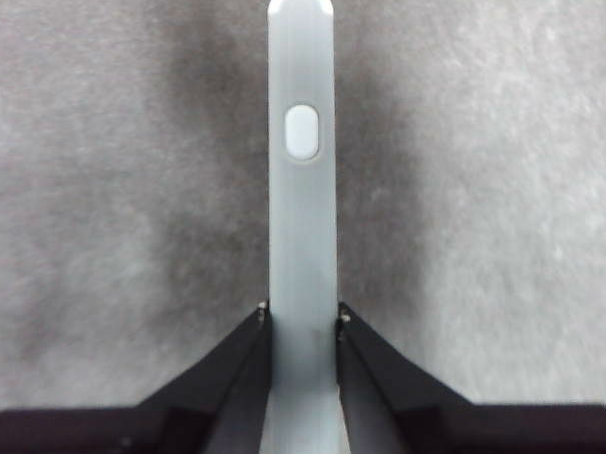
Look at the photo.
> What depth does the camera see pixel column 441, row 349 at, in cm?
15.9 cm
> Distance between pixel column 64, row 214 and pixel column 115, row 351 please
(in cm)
5.0 cm
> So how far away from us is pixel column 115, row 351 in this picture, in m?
0.153 m
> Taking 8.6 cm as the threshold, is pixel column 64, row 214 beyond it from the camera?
yes
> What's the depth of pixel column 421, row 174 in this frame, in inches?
6.7 in
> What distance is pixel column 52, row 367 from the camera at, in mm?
151 mm
